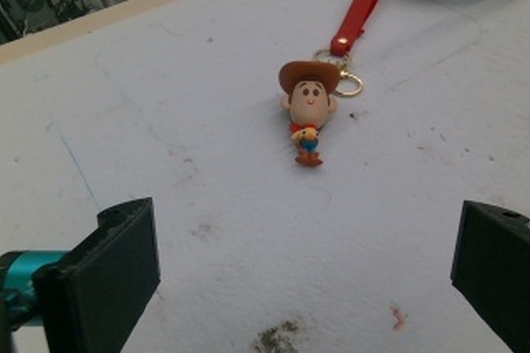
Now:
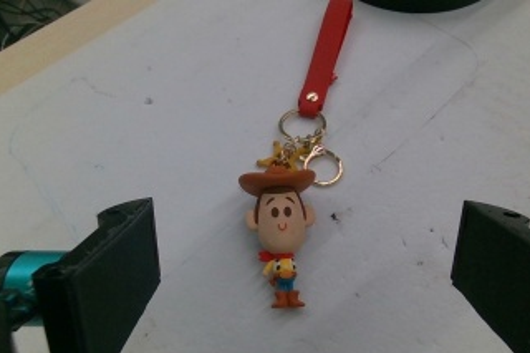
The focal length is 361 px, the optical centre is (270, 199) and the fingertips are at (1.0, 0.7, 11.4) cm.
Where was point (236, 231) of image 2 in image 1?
[270, 119]
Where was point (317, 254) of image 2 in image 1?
[336, 137]
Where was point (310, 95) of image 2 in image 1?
[341, 39]
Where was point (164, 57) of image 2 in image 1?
[226, 14]
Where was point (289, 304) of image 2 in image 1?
[309, 160]
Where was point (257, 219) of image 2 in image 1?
[290, 101]
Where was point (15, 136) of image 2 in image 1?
[101, 55]
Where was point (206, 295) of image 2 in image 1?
[242, 156]
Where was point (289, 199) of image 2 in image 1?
[317, 85]
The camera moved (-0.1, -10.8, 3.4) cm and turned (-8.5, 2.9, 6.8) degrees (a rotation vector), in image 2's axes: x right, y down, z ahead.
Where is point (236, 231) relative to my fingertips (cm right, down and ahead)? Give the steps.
Match in image 1: (270, 119)
Lens distortion: small
With the camera's turn undone = (270, 119) rotated by (8.5, -2.9, -6.8) degrees = (238, 62)
Parallax in y = 62 - 231 = -169 px
Pixels from centre = 62 - 199 = -137 px
Depth = (focal length * move down - pixels from centre * move ahead) / parallax = (361 * (-10.8) - (-137) * 3.4) / (-169) = (-3898.8 - (-465.8)) / (-169) = -3433 / (-169) = 20.3 cm
Right of the camera = (x - centre x) * depth / focal length = (236 - 270) * 20.3 / 361 = -1.9 cm
Down from the camera = (y - centre y) * depth / focal length = (231 - 199) * 20.3 / 361 = 1.8 cm
Offset = (right, down, depth) - fingertips = (-1.9, 1.8, 20.3) - (1.0, 0.7, 11.4) = (-2.9, 1.1, 8.9) cm
Between the fingers? no
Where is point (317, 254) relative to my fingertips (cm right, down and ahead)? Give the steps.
Match in image 1: (336, 137)
Lens distortion: small
With the camera's turn undone = (336, 137) rotated by (8.5, -2.9, -6.8) degrees = (308, 74)
Parallax in y = 74 - 254 = -180 px
Pixels from centre = 74 - 199 = -125 px
Depth = (focal length * move down - pixels from centre * move ahead) / parallax = (361 * (-10.8) - (-125) * 3.4) / (-180) = (-3898.8 - (-425)) / (-180) = -3473.8 / (-180) = 19.3 cm
Right of the camera = (x - centre x) * depth / focal length = (317 - 270) * 19.3 / 361 = 2.5 cm
Down from the camera = (y - centre y) * depth / focal length = (254 - 199) * 19.3 / 361 = 2.9 cm
Offset = (right, down, depth) - fingertips = (2.5, 2.9, 19.3) - (1.0, 0.7, 11.4) = (1.5, 2.2, 7.9) cm
Between the fingers? no
